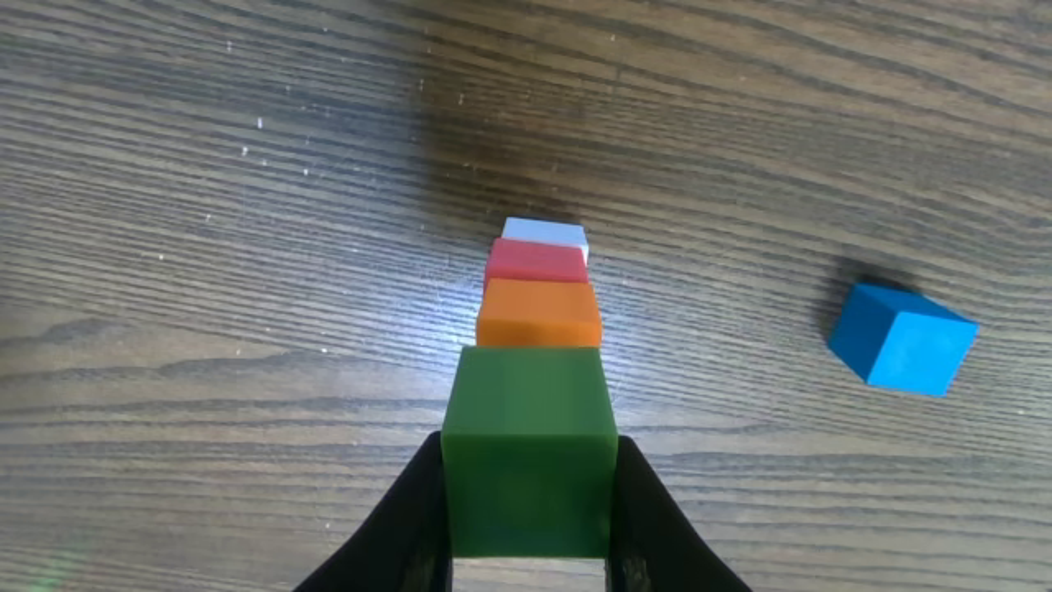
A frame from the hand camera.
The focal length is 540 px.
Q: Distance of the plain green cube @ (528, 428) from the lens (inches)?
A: 3.3
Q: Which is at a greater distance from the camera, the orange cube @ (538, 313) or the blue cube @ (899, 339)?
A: blue cube
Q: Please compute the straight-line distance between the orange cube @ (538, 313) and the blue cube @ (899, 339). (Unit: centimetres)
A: 12.2
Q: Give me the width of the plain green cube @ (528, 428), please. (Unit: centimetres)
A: 2.7
